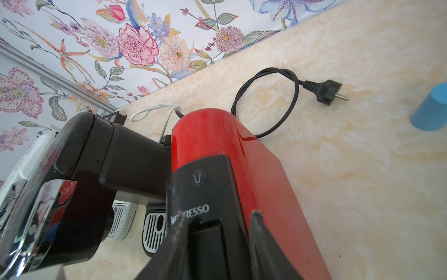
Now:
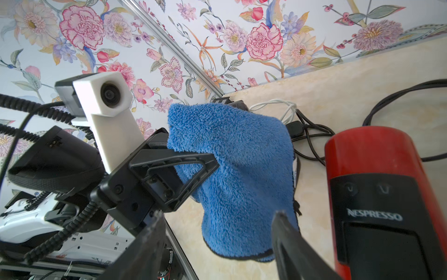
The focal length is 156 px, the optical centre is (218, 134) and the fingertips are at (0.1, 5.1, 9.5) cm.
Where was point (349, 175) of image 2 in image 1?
[175, 171]
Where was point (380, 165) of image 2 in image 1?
[198, 150]
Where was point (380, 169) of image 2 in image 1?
[197, 155]
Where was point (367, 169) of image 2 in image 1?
[190, 158]
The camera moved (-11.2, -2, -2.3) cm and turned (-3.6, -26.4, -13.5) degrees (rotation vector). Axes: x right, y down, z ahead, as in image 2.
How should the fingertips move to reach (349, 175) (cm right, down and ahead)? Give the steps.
Same point in image 1: (175, 171)
Lens distortion: small
With the camera's turn undone = (175, 171) rotated by (3.6, 26.4, 13.5) degrees = (242, 158)
Parallax in x = 242 − 349 = -107 px
Pixels from centre = 242 − 218 = 24 px
Depth = (focal length × move right − pixels from centre × move ahead) ÷ parallax = (156 × (-11.2) − 24 × (-2.3)) ÷ (-107) = (-1747.2 − (-55.2)) ÷ (-107) = -1692 ÷ (-107) = 15.8 cm
Right of the camera ≈ 13.3 cm
Down from the camera ≈ 3.9 cm
From the fingertips = (right, down, depth) − fingertips = (13.3, 3.9, 15.8) − (0.1, 5.1, 9.5) = (13.2, -1.2, 6.3) cm
If I closed now, would that point be between the fingertips? no
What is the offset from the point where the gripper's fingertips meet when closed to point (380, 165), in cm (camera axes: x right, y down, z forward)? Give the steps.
Same point in image 1: (198, 150)
Lens distortion: small
With the camera's turn undone = (198, 150) rotated by (3.6, 26.4, 13.5) degrees = (269, 144)
Parallax in x = 269 − 380 = -111 px
Pixels from centre = 269 − 218 = 51 px
Depth = (focal length × move right − pixels from centre × move ahead) ÷ parallax = (156 × (-11.2) − 51 × (-2.3)) ÷ (-111) = (-1747.2 − (-117.3)) ÷ (-111) = -1629.9 ÷ (-111) = 14.7 cm
Right of the camera = (x − centre x) × depth ÷ focal length = (380 − 218) × 14.7 ÷ 156 = 15.3 cm
Down from the camera = (y − centre y) × depth ÷ focal length = (165 − 134) × 14.7 ÷ 156 = 2.9 cm
From the fingertips = (right, down, depth) − fingertips = (15.3, 2.9, 14.7) − (0.1, 5.1, 9.5) = (15.2, -2.2, 5.2) cm
If I closed now, would that point be between the fingertips? no
